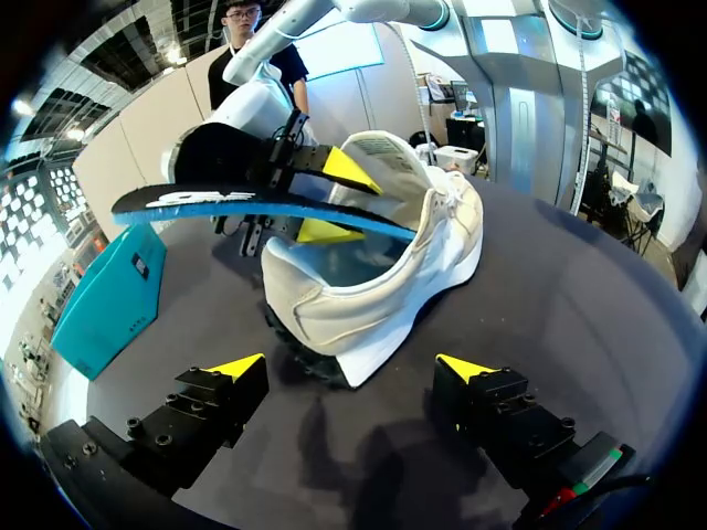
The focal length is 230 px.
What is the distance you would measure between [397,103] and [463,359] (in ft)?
9.435

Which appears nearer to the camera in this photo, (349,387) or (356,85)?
(349,387)

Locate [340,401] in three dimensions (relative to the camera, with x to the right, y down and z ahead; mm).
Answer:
(-9, 107, 170)

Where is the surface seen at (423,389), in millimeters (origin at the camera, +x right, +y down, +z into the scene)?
(57, 94, 162)

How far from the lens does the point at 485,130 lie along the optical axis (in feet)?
1.935

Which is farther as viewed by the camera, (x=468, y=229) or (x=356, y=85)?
(x=356, y=85)

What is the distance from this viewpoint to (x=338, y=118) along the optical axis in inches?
79.18

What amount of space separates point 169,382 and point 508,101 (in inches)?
36.18

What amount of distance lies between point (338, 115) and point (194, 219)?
1970 millimetres

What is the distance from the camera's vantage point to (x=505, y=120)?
1.511 ft

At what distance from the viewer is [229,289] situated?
31.5 cm

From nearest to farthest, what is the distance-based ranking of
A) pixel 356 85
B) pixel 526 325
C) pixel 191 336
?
pixel 526 325 → pixel 191 336 → pixel 356 85

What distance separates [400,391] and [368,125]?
2636 mm

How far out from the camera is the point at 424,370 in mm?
173

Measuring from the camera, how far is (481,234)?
0.222m

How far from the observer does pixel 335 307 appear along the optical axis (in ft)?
0.463

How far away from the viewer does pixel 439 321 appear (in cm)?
20.3

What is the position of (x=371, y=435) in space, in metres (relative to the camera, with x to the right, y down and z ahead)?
(0.015, 0.124, 0.143)

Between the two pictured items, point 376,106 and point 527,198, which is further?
point 376,106

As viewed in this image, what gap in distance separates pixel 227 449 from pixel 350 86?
262.6cm

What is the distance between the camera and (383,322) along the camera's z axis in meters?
0.170

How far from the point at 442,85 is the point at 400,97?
0.631 meters

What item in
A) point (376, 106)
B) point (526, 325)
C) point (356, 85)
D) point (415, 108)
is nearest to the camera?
point (526, 325)
